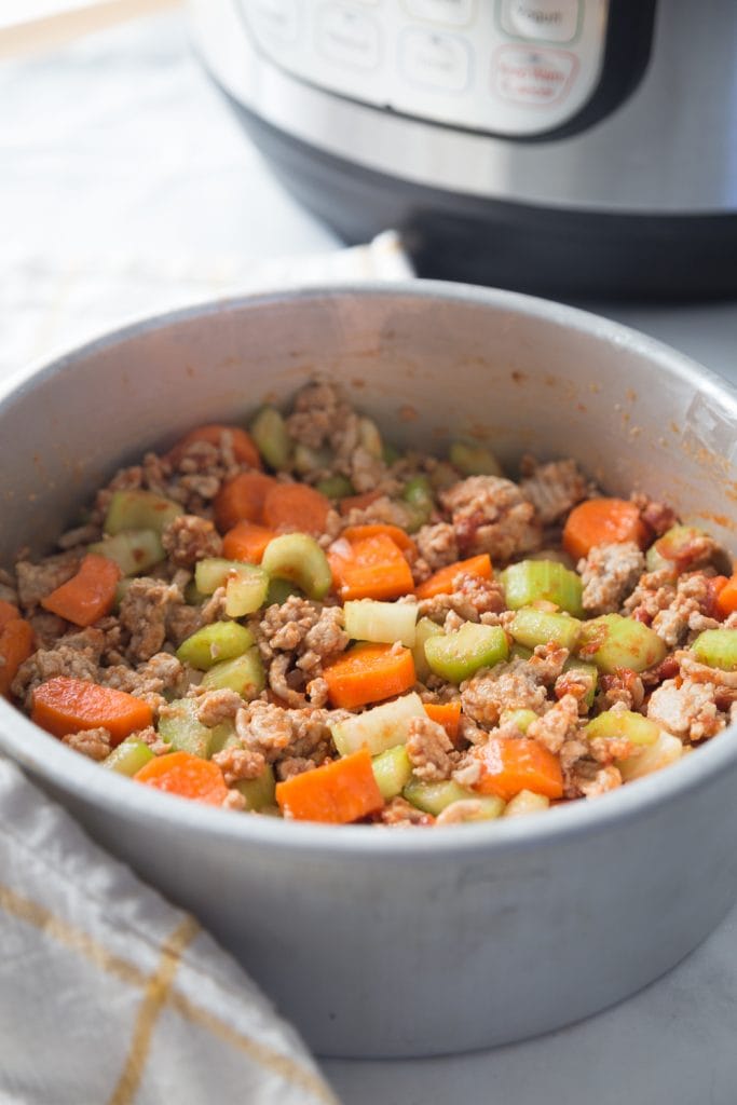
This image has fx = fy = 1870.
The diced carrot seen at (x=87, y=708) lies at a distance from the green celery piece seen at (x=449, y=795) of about 3 inches.
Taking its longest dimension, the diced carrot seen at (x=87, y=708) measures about 1 inch.
